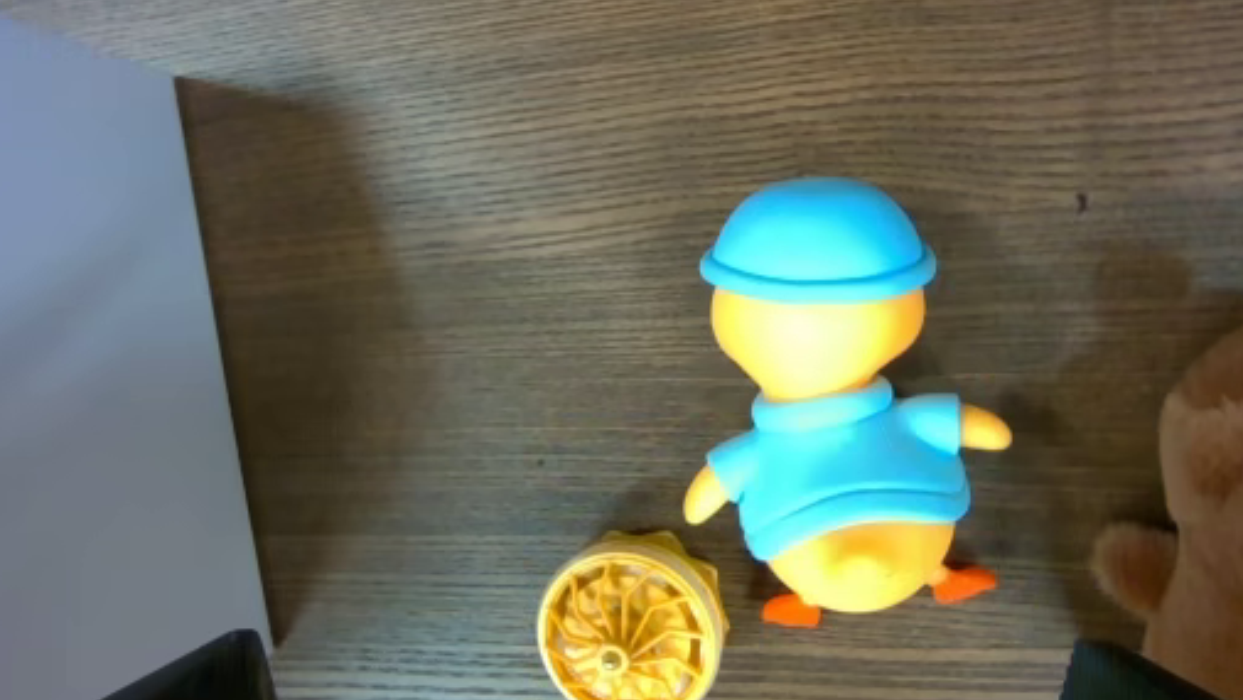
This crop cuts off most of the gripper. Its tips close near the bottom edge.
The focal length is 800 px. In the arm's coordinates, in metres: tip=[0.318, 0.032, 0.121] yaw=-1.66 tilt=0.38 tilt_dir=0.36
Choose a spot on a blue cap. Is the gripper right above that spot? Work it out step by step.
Blue cap: pixel (819, 244)
Going straight down, the gripper lands at: (743, 489)
Gap right in the picture: about 0.016 m
Gap up in the picture: about 0.058 m
Picture right, in the arm's axes = (cos(yaw), sin(yaw)) = (cos(-1.66), sin(-1.66)) = (-0.089, -0.996)
Picture up, in the arm's axes = (-sin(yaw), cos(yaw)) = (0.996, -0.089)
Move = gap right * picture right + gap up * picture up = 0.016 * (-0.089, -0.996) + 0.058 * (0.996, -0.089) = (0.056, -0.021) m
Target = tip + move = (0.318, 0.032) + (0.056, -0.021) = (0.374, 0.011) m
Distance to move = sqrt(0.056^2 + (-0.021)^2) = 0.060 m
Lined up (within 0.02 m)? 0.060 >= 0.02, so no
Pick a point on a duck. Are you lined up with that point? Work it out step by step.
Duck: pixel (841, 472)
Going straight down, the gripper lands at: (743, 489)
Gap right in the picture: about 0.022 m
Gap up in the picture: about 0.007 m
Picture right, in the arm's axes = (cos(yaw), sin(yaw)) = (cos(-1.66), sin(-1.66)) = (-0.089, -0.996)
Picture up, in the arm's axes = (-sin(yaw), cos(yaw)) = (0.996, -0.089)
Move = gap right * picture right + gap up * picture up = 0.022 * (-0.089, -0.996) + 0.007 * (0.996, -0.089) = (0.005, -0.023) m
Target = tip + move = (0.318, 0.032) + (0.005, -0.023) = (0.323, 0.009) m
Distance to move = sqrt(0.005^2 + (-0.023)^2) = 0.024 m
Lined up (within 0.02 m)? 0.024 >= 0.02, so no
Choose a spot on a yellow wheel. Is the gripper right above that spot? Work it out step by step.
Yellow wheel: pixel (635, 625)
Going straight down, the gripper lands at: (743, 489)
Gap right in the picture: about -0.029 m
Gap up in the picture: about -0.041 m
Picture right, in the arm's axes = (cos(yaw), sin(yaw)) = (cos(-1.66), sin(-1.66)) = (-0.089, -0.996)
Picture up, in the arm's axes = (-sin(yaw), cos(yaw)) = (0.996, -0.089)
Move = gap right * picture right + gap up * picture up = -0.029 * (-0.089, -0.996) + (-0.041) * (0.996, -0.089) = (-0.038, 0.033) m
Target = tip + move = (0.318, 0.032) + (-0.038, 0.033) = (0.280, 0.065) m
Distance to move = sqrt((-0.038)^2 + 0.033^2) = 0.050 m
Lined up (within 0.02 m)? 0.050 >= 0.02, so no
